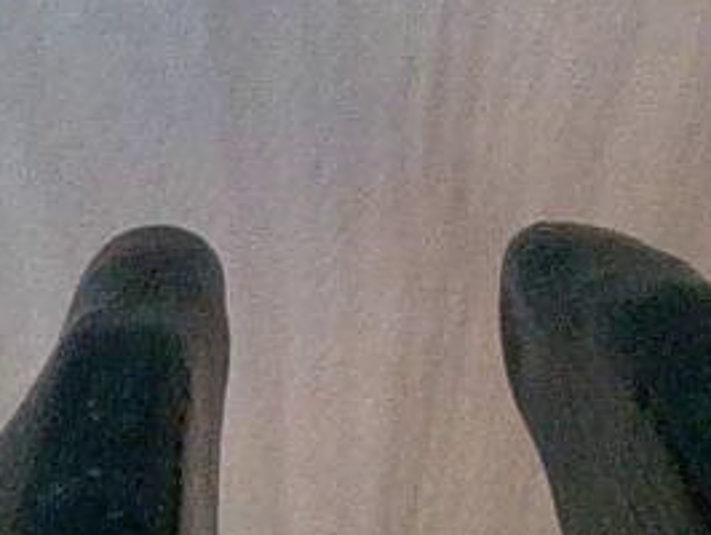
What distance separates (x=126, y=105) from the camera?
0.512ft

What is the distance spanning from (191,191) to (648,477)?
114 mm

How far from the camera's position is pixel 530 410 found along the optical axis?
3.95 inches

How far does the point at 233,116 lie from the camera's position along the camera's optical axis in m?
0.161

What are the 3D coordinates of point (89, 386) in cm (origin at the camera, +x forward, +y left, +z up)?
(6.9, 1.7, -0.8)

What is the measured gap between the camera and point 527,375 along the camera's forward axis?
99mm

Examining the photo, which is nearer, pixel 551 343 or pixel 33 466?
pixel 33 466

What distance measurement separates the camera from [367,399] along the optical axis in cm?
22.9

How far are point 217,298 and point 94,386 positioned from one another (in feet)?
0.077

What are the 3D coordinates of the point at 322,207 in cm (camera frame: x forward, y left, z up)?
(18.1, 0.6, 1.1)

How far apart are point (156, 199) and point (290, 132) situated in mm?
25

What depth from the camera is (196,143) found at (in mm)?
164

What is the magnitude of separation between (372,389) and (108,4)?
0.111 m

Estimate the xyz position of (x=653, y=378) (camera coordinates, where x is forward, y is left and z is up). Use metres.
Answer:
(0.072, -0.019, -0.007)

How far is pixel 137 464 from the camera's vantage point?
6.4 cm

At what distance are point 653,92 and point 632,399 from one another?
112 millimetres

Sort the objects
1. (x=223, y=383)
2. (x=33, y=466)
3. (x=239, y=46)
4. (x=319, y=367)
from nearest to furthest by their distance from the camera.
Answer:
1. (x=33, y=466)
2. (x=223, y=383)
3. (x=239, y=46)
4. (x=319, y=367)

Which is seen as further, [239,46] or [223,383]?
[239,46]

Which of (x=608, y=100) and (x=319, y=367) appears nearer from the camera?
(x=608, y=100)

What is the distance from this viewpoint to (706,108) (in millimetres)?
180

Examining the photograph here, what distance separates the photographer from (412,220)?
0.616 feet

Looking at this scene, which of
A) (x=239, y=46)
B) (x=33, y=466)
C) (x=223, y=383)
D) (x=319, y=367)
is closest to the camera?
(x=33, y=466)
